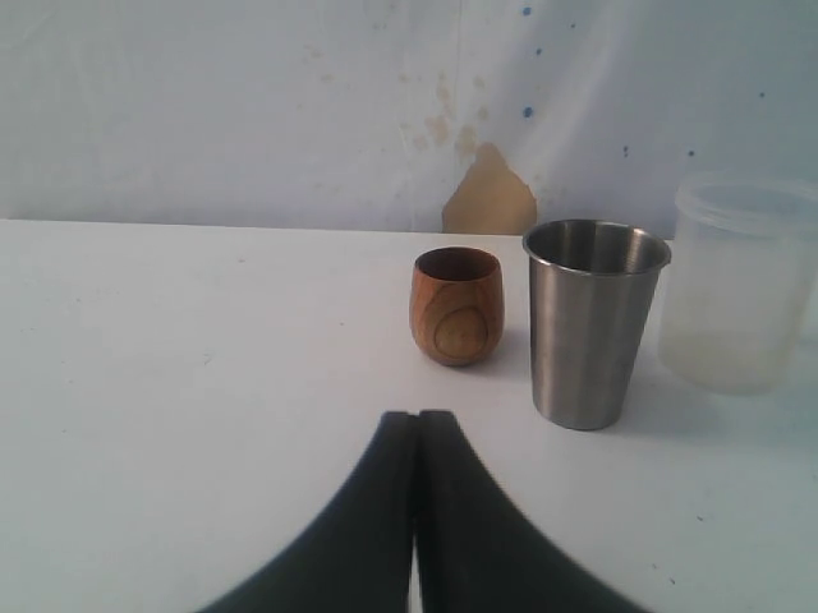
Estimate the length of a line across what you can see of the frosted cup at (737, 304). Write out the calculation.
Real size ~ 16.3 cm
Edges: (727, 392), (753, 177)
Size in the image = sqrt((753 - 727)**2 + (392 - 177)**2) = 217 px
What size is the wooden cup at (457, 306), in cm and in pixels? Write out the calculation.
Real size ~ 9.5 cm
Edges: (457, 247), (457, 365)
Size in the image = 365 - 247 = 118 px
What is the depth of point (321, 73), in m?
0.72
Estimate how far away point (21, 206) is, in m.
0.85
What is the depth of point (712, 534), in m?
0.35
